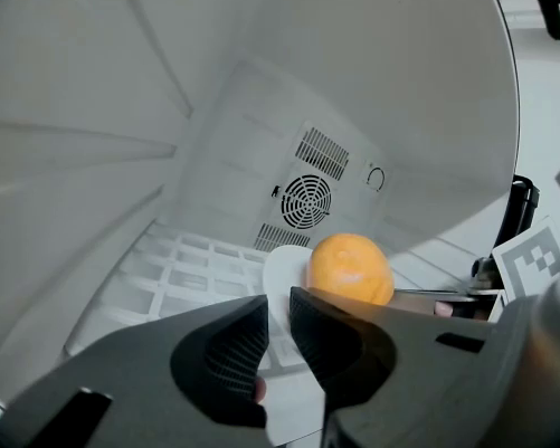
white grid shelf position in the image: (177, 268)
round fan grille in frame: yes
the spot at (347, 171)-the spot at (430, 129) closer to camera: spot at (430, 129)
